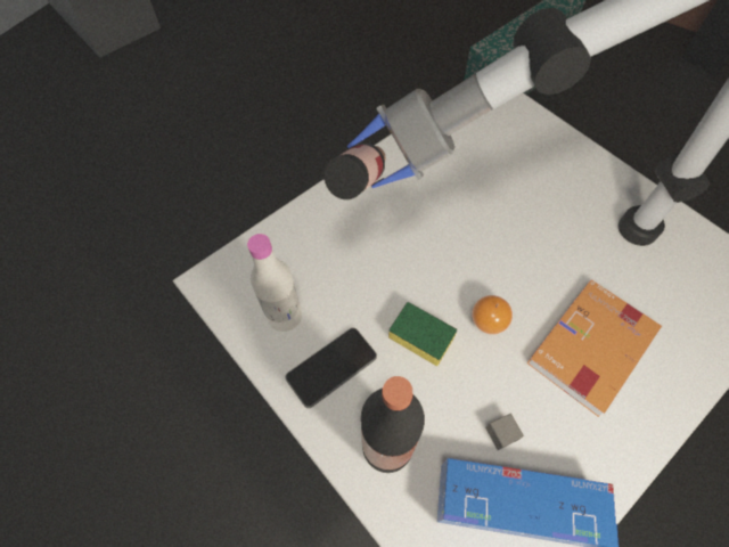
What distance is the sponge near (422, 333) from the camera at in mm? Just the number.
808
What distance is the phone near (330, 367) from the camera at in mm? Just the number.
811
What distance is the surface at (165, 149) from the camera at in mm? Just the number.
2044
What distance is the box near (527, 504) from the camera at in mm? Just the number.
654
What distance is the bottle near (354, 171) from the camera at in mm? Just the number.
556
